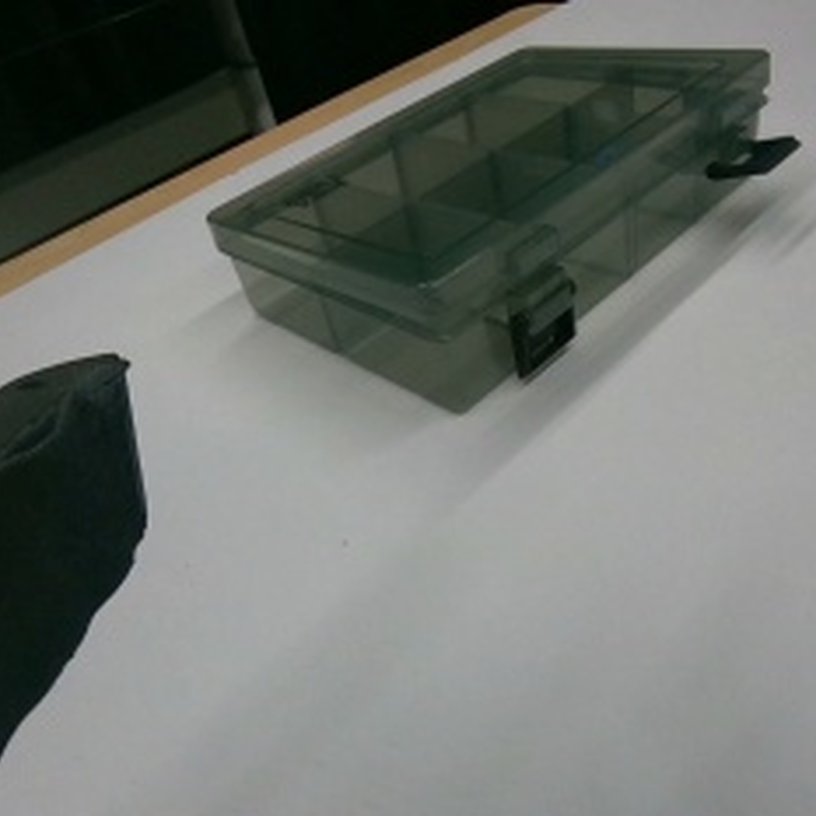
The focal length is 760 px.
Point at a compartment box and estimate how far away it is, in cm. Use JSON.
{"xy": [386, 271], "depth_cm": 23.4}
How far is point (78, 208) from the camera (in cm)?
167.9
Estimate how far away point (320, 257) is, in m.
0.26
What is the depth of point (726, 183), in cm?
31.6
